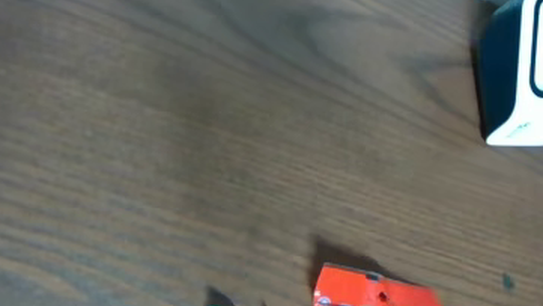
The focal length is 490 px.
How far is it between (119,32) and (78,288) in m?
0.187

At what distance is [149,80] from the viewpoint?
37.9 cm

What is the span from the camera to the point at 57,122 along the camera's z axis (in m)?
0.356

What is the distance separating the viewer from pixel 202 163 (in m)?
0.371

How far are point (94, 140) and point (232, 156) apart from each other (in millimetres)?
97

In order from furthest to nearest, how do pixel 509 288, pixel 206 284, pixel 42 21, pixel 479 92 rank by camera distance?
pixel 479 92, pixel 509 288, pixel 42 21, pixel 206 284

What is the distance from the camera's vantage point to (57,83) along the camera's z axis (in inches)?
14.28

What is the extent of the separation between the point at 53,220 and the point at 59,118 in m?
0.071

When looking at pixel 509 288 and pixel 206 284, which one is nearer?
pixel 206 284

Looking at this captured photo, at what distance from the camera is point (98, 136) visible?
359 mm

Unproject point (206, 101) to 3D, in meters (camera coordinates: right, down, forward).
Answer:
(-0.048, -0.038, 0.385)

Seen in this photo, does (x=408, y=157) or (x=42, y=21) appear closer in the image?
(x=42, y=21)

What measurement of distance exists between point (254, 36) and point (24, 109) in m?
0.177

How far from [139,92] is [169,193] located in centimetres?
7.8

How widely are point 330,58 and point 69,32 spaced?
20.1 centimetres

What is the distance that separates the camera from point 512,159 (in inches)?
17.33

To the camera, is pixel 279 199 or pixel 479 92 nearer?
pixel 279 199

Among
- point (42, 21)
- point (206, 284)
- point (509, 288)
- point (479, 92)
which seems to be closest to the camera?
point (206, 284)

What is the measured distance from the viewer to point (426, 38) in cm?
45.2

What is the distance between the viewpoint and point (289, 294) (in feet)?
1.177

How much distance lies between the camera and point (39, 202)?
0.338 meters

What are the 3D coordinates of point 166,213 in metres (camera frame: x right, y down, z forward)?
(-0.074, 0.043, 0.355)

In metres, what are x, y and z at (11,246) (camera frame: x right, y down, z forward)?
(-0.167, 0.061, 0.327)
